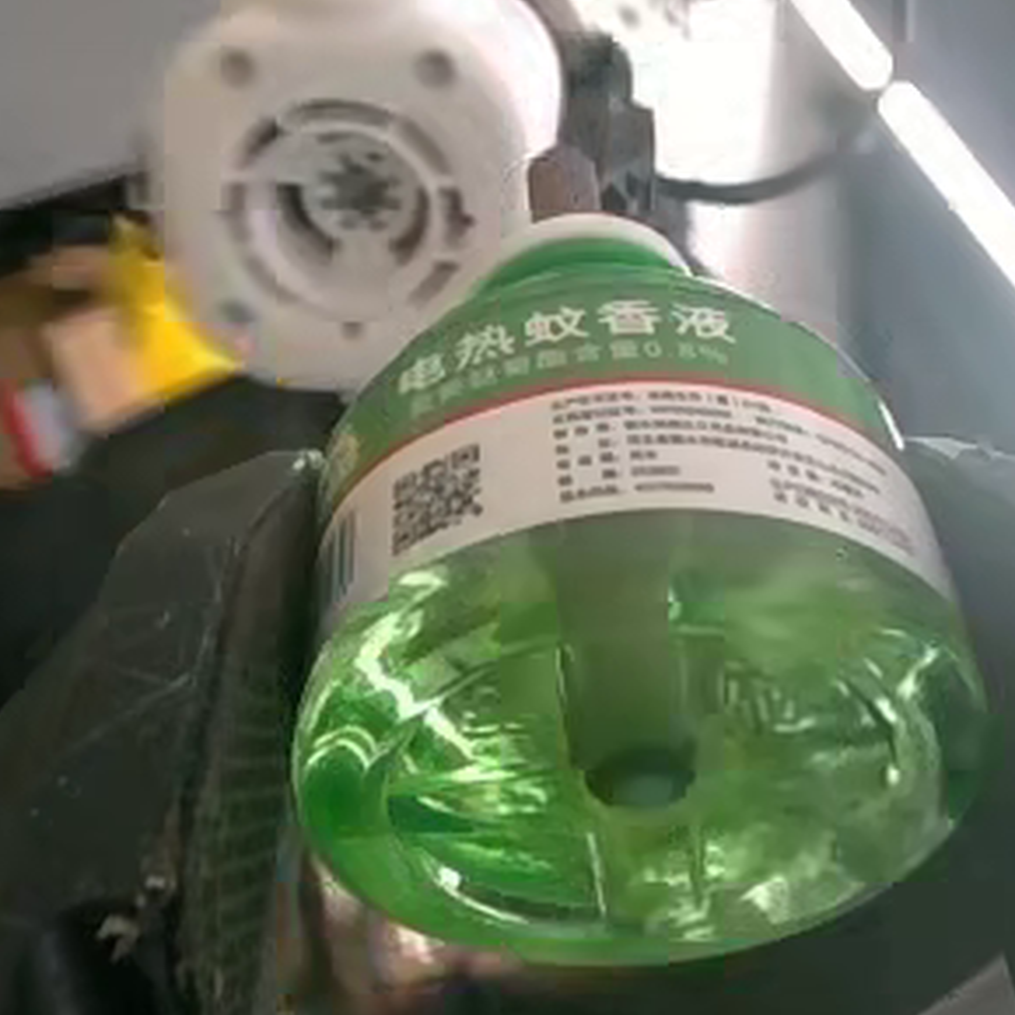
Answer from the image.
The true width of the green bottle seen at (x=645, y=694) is 1.5 inches.
